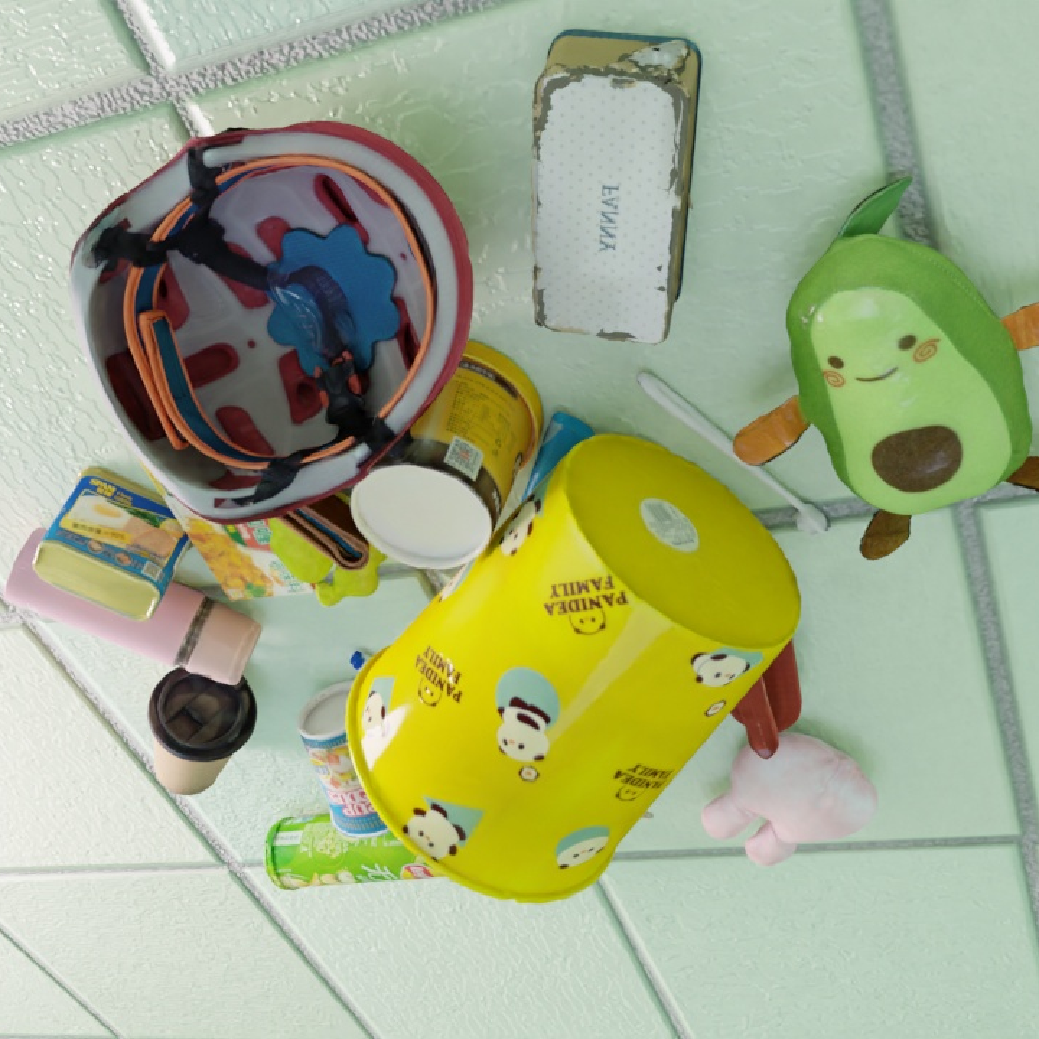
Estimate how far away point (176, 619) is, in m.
1.057
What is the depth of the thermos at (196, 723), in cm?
117.9
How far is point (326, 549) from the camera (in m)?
0.980
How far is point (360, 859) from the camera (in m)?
1.226
